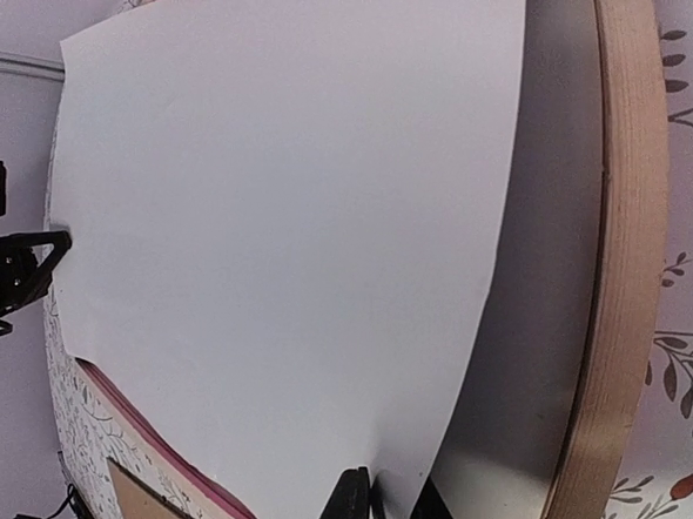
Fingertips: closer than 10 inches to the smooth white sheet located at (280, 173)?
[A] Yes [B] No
A
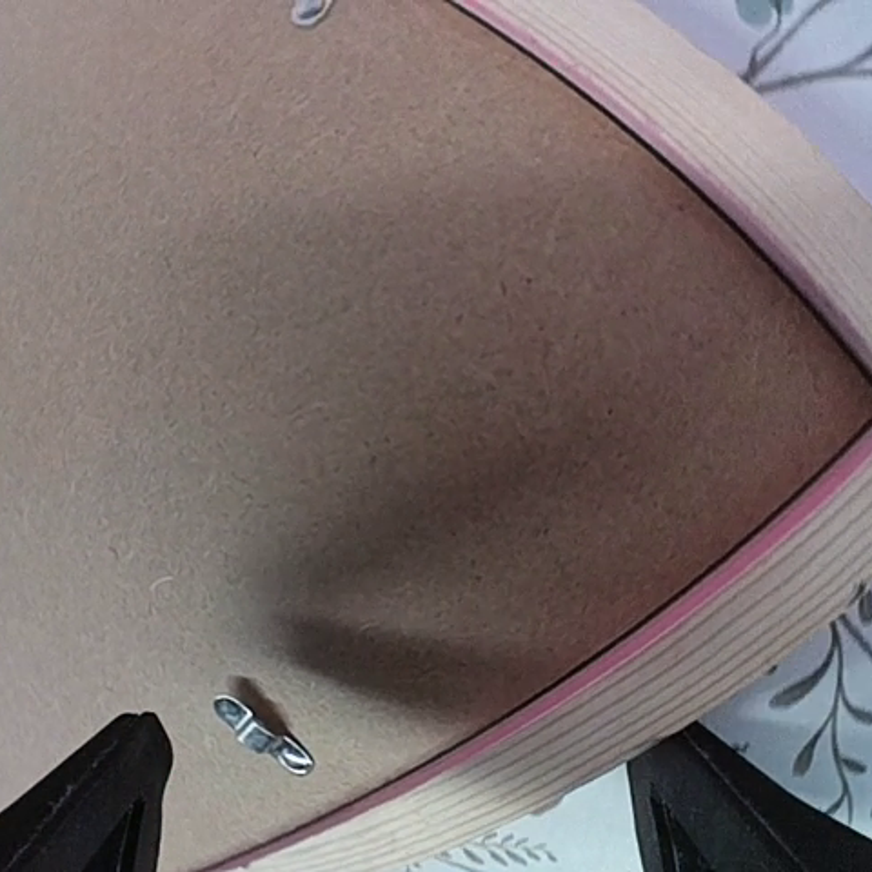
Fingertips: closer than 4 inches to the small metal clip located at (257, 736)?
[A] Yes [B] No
A
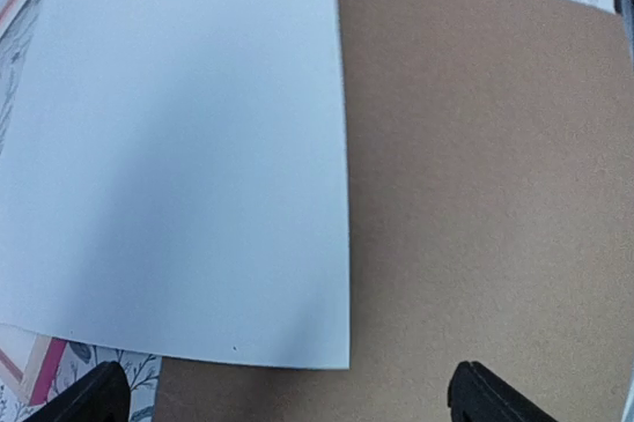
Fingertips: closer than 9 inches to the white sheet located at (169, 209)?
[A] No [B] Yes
B
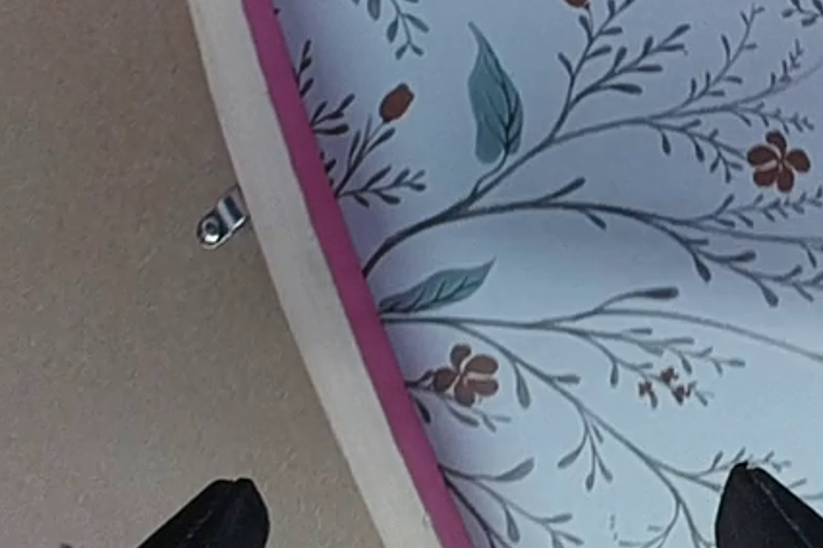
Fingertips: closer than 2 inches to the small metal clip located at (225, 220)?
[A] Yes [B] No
B
